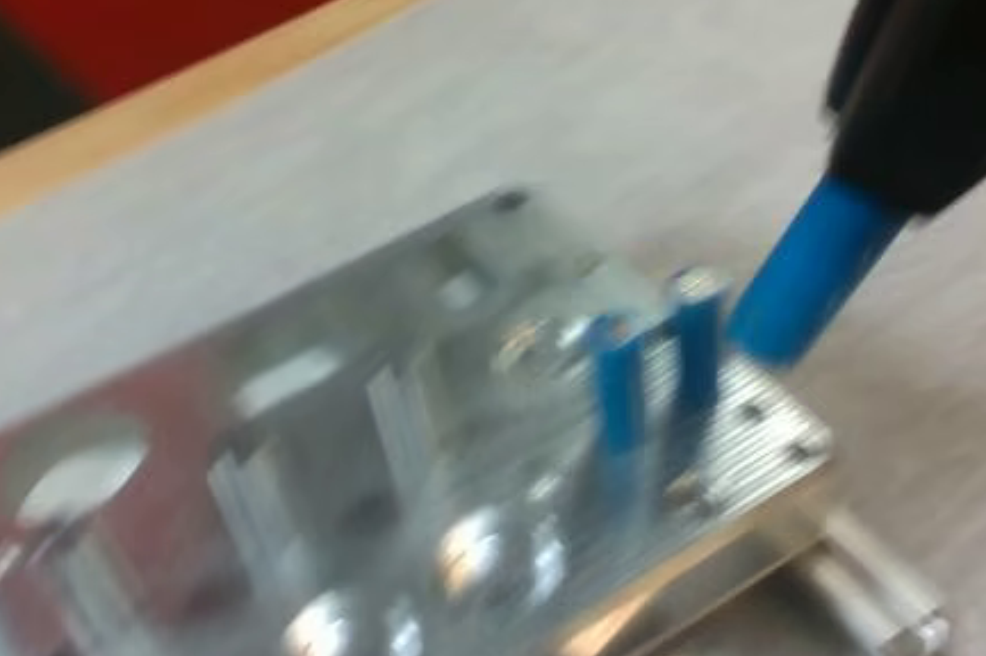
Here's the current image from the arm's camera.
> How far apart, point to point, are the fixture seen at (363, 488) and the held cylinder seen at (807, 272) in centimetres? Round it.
About 22 centimeters
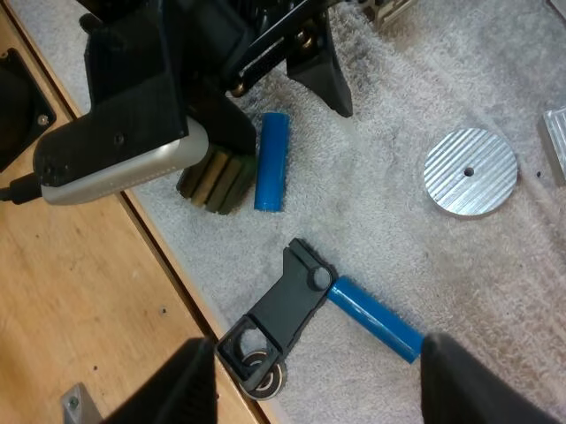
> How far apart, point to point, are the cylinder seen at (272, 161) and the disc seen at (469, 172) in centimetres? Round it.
About 12 centimeters
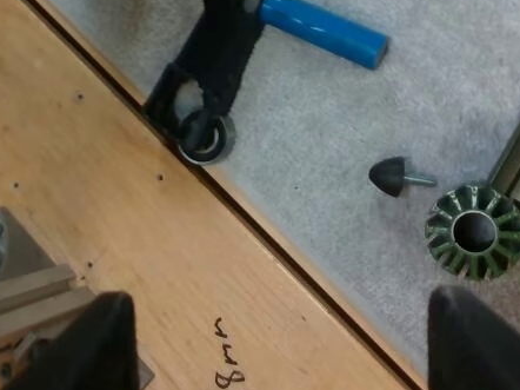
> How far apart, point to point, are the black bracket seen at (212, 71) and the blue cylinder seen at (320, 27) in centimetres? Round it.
About 6 centimeters
